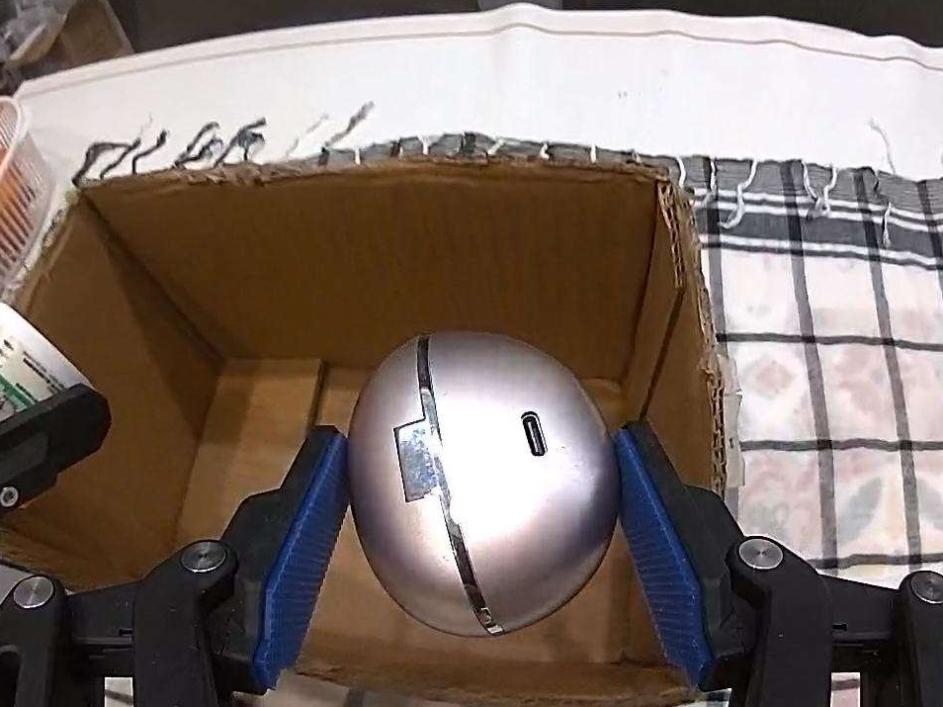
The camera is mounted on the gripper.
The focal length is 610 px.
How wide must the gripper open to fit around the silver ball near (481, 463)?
approximately 4.9 centimetres
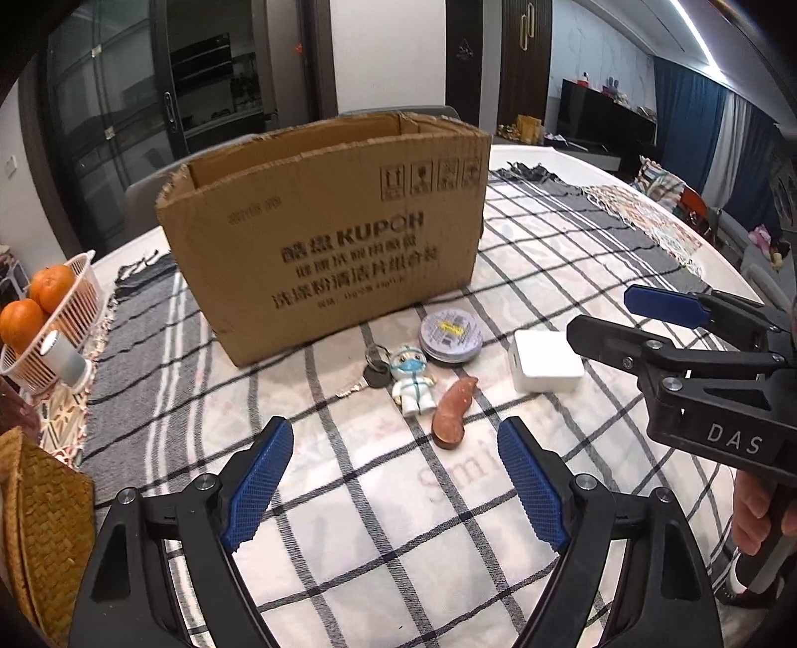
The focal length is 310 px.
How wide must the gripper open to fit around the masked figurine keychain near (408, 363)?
approximately 2.7 centimetres
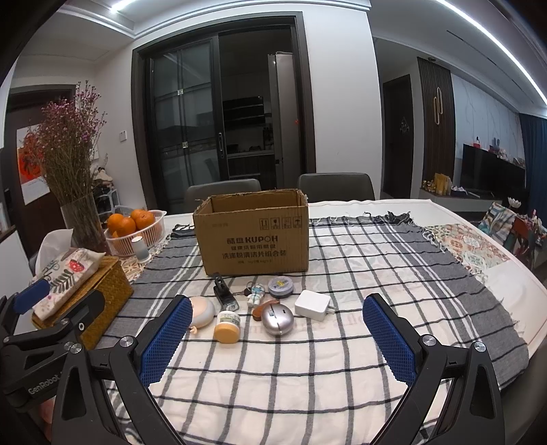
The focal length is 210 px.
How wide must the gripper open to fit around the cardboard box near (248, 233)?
approximately 22.6 centimetres
